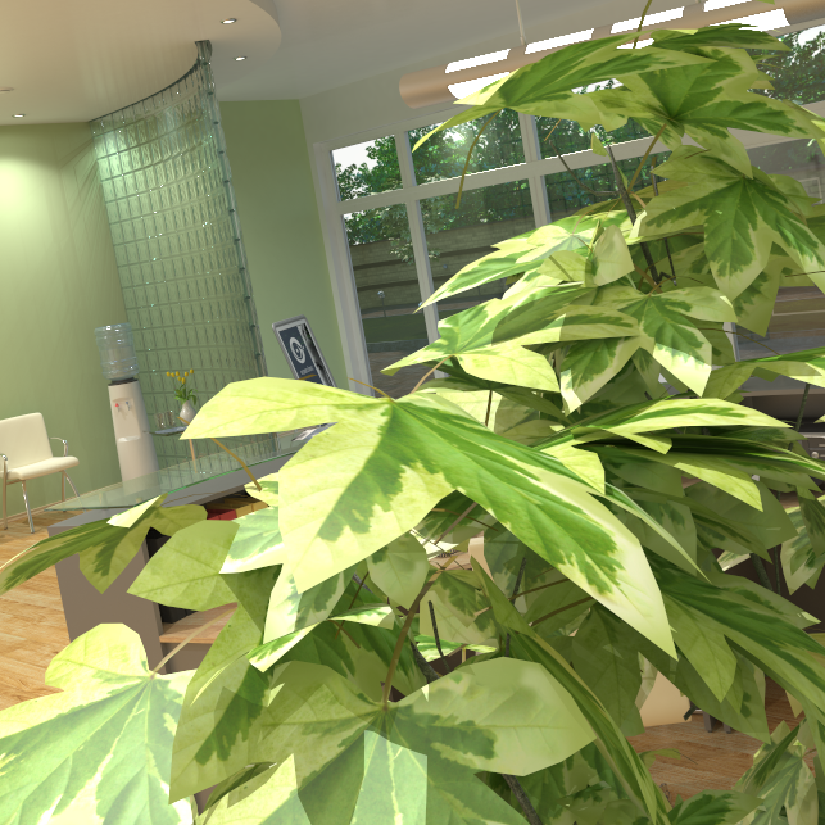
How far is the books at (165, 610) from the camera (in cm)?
376.8
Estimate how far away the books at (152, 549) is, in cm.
382.5
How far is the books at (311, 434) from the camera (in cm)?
437.6
